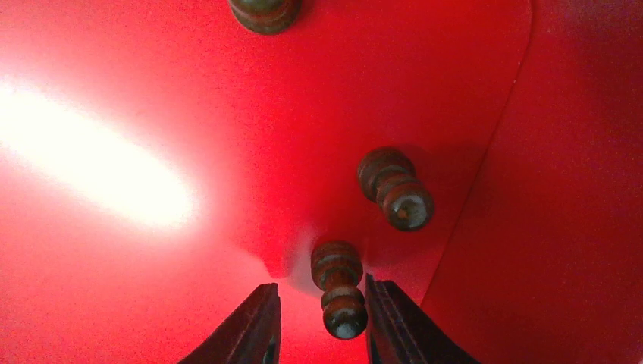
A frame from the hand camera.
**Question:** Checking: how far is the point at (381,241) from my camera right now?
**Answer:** 10.2 cm

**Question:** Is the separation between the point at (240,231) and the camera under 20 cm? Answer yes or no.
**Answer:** Yes

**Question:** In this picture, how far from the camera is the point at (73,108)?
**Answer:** 7.8 cm

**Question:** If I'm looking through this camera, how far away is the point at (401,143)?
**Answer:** 8.9 cm

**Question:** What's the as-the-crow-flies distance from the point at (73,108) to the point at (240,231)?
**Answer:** 5.2 cm

